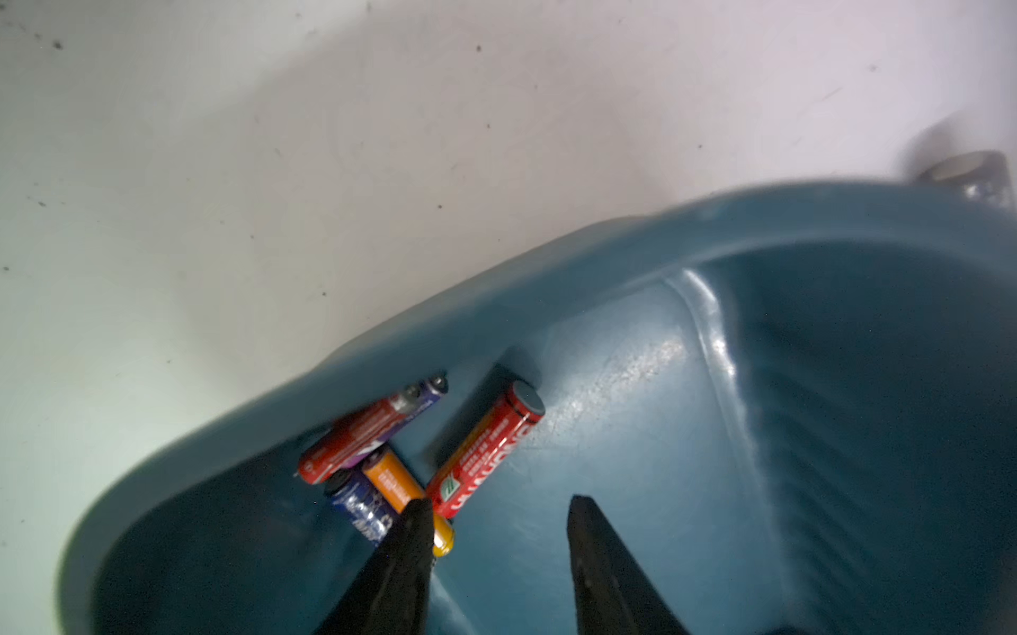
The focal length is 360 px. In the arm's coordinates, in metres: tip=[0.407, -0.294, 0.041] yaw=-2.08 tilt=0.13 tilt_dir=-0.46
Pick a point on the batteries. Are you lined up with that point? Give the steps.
Batteries: at (483, 450)
Spot straight below the gripper: (505, 463)
Gap right in the picture ≈ -0.006 m
Gap up in the picture ≈ 0.005 m
Picture right, in the arm's axes = (cos(yaw), sin(yaw)) = (cos(-2.08), sin(-2.08)) = (-0.487, -0.873)
Picture up, in the arm's axes = (-sin(yaw), cos(yaw)) = (0.873, -0.487)
Move = gap right * picture right + gap up * picture up = -0.006 * (-0.487, -0.873) + 0.005 * (0.873, -0.487) = (0.007, 0.003) m
New position = tip + move = (0.407, -0.294) + (0.007, 0.003) = (0.414, -0.291) m
Distance to move = sqrt(0.007^2 + 0.003^2) = 0.008 m
Lined up (within 0.02 m)? 0.008 < 0.02, so yes
